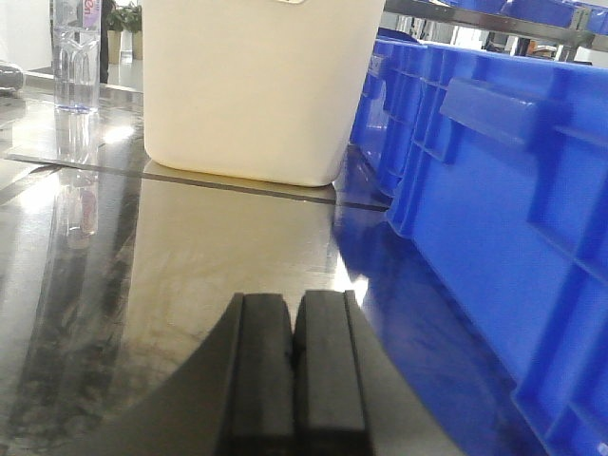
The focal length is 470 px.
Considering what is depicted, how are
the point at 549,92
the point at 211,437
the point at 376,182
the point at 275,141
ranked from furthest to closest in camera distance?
1. the point at 376,182
2. the point at 275,141
3. the point at 549,92
4. the point at 211,437

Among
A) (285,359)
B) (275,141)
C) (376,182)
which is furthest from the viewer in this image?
(376,182)

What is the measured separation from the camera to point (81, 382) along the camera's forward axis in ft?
0.695

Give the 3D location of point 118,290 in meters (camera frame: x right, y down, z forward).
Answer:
(-0.106, 0.051, 0.283)

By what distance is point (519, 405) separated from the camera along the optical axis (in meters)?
0.230

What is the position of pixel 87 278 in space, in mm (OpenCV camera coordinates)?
(-126, 45, 289)

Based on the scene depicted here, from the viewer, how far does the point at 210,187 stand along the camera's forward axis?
0.470 m

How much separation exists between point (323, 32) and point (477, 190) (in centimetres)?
22.8

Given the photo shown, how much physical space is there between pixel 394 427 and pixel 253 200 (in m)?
0.395

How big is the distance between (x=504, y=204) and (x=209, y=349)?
23.0 cm

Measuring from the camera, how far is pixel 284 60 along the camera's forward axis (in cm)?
45.4

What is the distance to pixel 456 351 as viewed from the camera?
0.913 feet

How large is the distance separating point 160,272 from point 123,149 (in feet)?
0.915

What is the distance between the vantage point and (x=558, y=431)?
20.5cm

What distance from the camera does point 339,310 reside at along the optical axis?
100 millimetres

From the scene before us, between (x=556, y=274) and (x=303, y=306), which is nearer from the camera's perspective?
(x=303, y=306)

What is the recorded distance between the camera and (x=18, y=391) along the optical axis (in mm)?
200

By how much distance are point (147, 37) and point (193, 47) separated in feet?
0.145

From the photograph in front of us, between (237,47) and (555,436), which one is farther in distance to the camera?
(237,47)

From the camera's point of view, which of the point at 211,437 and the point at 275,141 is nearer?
the point at 211,437

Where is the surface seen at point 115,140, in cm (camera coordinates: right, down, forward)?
(-21.9, -8.0, 57.7)

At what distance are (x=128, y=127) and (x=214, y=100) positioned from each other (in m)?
0.228

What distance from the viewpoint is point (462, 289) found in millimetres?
317
